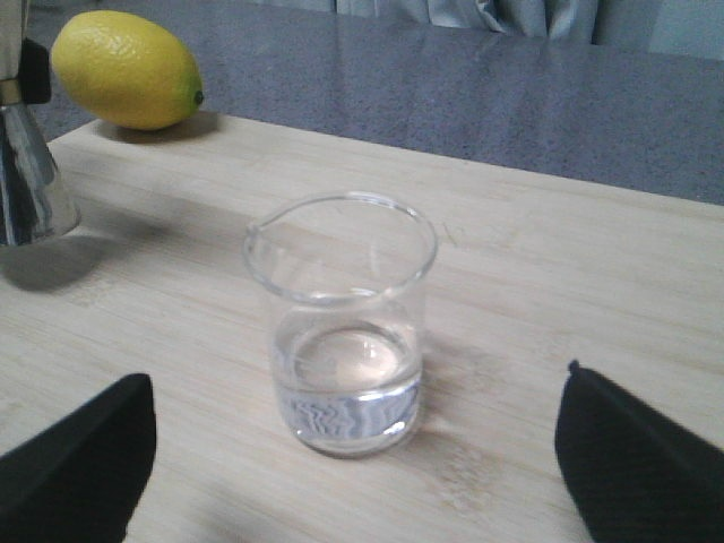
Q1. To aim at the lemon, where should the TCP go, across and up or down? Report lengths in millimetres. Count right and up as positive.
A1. -129, 62

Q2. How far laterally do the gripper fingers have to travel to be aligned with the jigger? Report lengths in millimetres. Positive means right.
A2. -122

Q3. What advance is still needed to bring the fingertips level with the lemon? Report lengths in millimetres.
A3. 222

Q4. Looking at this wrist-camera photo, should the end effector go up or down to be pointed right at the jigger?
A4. up

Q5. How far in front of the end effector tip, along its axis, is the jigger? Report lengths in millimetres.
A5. 106

